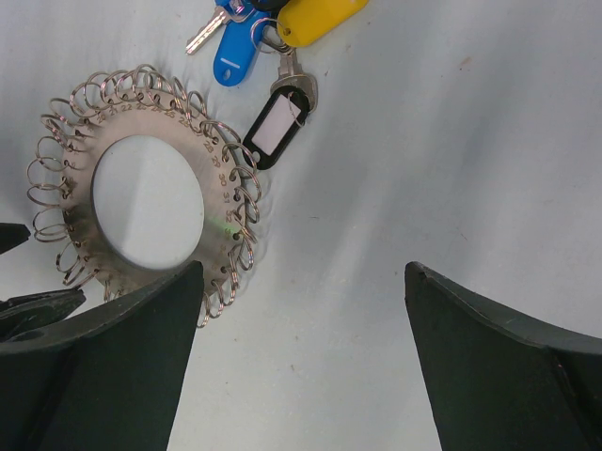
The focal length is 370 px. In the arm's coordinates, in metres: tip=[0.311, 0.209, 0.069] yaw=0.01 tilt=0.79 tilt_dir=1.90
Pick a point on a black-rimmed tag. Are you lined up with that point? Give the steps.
Black-rimmed tag: at (268, 138)
Going straight down, the gripper lands at: (333, 245)
Offset right in the picture ≈ -0.035 m
Offset up in the picture ≈ 0.057 m
Picture right, in the arm's axes = (cos(yaw), sin(yaw)) = (cos(0.01), sin(0.01)) = (1.000, 0.010)
Picture up, in the arm's axes = (-sin(yaw), cos(yaw)) = (-0.010, 1.000)
Move = offset right * picture right + offset up * picture up = -0.035 * (1.000, 0.010) + 0.057 * (-0.010, 1.000) = (-0.036, 0.057) m
Target = tip + move = (0.311, 0.209) + (-0.036, 0.057) = (0.275, 0.266) m
Length of the move = sqrt((-0.036)^2 + 0.057^2) = 0.067 m
Lined up (within 0.02 m)? 0.067 >= 0.02, so no
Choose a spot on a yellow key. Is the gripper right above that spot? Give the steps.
Yellow key: at (306, 19)
Going straight down, the gripper lands at: (333, 245)
Offset right in the picture ≈ -0.011 m
Offset up in the picture ≈ 0.112 m
Picture right, in the arm's axes = (cos(yaw), sin(yaw)) = (cos(0.01), sin(0.01)) = (1.000, 0.010)
Picture up, in the arm's axes = (-sin(yaw), cos(yaw)) = (-0.010, 1.000)
Move = offset right * picture right + offset up * picture up = -0.011 * (1.000, 0.010) + 0.112 * (-0.010, 1.000) = (-0.012, 0.112) m
Target = tip + move = (0.311, 0.209) + (-0.012, 0.112) = (0.299, 0.321) m
Length of the move = sqrt((-0.012)^2 + 0.112^2) = 0.113 m
Lined up (within 0.02 m)? 0.113 >= 0.02, so no
